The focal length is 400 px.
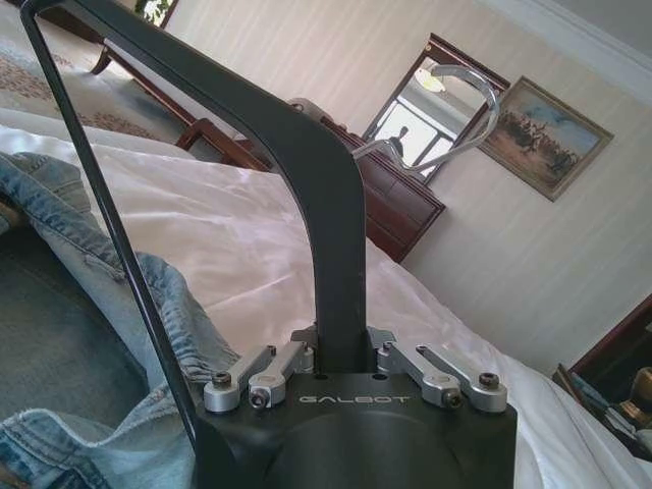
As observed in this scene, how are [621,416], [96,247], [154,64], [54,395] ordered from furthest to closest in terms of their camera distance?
[621,416]
[96,247]
[54,395]
[154,64]

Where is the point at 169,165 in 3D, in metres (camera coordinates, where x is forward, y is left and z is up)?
(0.894, 0.341, 0.183)

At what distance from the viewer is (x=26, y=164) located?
1.467 feet

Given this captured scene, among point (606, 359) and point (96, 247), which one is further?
point (606, 359)

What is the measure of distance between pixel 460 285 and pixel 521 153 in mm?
1170

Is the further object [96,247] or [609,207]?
[609,207]

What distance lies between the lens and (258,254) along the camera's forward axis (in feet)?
2.589

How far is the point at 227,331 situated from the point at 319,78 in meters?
3.459

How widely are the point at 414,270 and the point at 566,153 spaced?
4.890ft

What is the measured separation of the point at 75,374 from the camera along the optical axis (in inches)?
13.20

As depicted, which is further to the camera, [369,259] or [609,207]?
[609,207]

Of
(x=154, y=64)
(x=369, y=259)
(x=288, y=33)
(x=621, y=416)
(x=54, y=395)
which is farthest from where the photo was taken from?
(x=288, y=33)

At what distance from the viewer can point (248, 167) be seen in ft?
5.520

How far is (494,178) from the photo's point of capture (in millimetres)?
3222

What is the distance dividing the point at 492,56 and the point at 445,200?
1179 mm

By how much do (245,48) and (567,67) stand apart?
2.759 m

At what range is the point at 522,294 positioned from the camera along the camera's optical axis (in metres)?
3.255

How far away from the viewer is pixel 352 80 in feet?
11.452

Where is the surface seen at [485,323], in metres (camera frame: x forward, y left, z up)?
(3.365, -1.391, -0.650)

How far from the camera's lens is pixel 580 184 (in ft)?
9.974

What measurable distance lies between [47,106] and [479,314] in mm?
3433

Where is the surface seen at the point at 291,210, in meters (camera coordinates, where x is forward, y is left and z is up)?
(1.258, 0.092, 0.115)

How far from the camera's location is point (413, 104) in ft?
10.881
